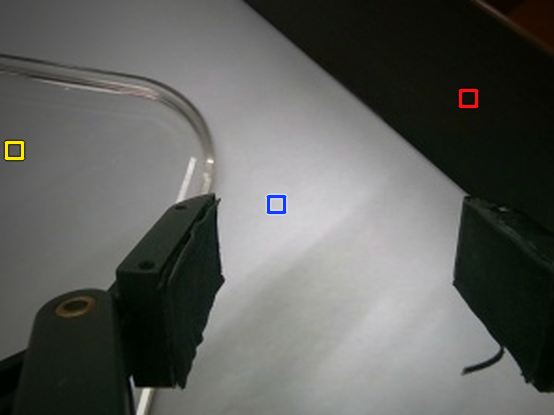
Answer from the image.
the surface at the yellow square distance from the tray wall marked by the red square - 0.158 metres
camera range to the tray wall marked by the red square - 0.115 metres
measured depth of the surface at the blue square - 0.143 metres
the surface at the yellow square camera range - 0.154 metres
